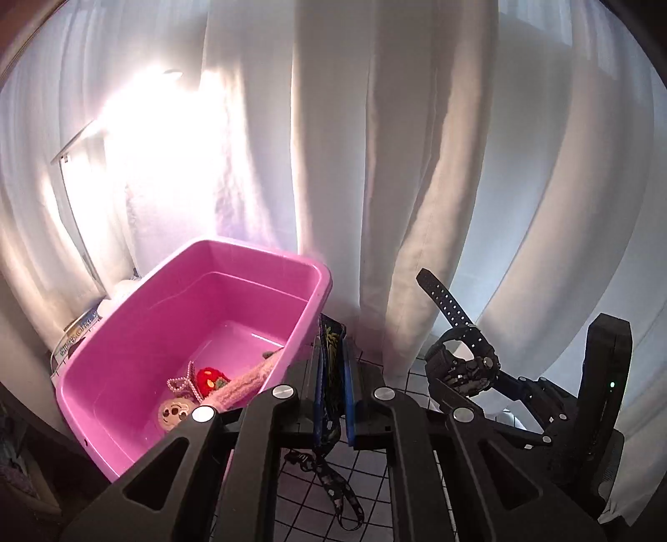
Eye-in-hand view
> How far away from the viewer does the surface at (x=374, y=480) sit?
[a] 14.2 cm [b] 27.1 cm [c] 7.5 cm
b
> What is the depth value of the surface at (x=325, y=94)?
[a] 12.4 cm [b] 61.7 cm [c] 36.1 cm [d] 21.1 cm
d
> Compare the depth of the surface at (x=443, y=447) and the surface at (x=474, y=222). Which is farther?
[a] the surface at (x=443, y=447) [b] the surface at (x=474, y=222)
b
